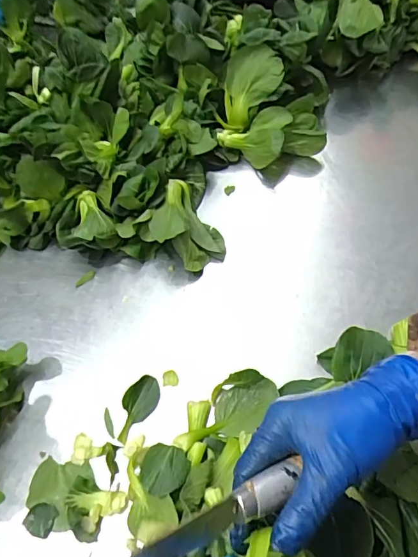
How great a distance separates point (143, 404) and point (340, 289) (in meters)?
0.25

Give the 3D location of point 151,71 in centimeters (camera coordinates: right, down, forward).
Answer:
(-8.0, -28.7, 61.8)

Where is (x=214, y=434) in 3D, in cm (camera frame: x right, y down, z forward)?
(0.5, 14.8, 42.4)

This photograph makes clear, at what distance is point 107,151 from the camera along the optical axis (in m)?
0.53

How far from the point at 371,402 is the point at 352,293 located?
246 mm

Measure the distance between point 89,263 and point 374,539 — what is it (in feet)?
1.32

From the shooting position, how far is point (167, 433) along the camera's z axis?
44.0cm

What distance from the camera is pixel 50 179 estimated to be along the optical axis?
0.53 metres

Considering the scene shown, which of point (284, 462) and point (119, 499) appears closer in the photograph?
point (284, 462)

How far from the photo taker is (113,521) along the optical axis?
0.40 m

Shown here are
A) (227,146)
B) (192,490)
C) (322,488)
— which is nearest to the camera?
(322,488)

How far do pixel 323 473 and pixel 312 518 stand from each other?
0.080 ft

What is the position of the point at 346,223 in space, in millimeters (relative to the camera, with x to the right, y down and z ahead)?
(169, -68, 551)

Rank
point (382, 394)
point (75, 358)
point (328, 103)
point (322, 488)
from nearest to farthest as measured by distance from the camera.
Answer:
1. point (322, 488)
2. point (382, 394)
3. point (75, 358)
4. point (328, 103)

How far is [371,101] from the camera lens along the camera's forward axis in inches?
27.58

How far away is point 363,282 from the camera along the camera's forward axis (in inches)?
20.06

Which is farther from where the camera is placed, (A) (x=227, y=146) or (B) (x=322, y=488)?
(A) (x=227, y=146)

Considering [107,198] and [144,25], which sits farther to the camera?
[144,25]

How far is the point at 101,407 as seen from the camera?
44.7cm

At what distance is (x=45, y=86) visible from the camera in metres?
0.58

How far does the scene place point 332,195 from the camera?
0.58 metres

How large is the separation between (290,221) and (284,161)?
0.330ft

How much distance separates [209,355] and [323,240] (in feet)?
0.66
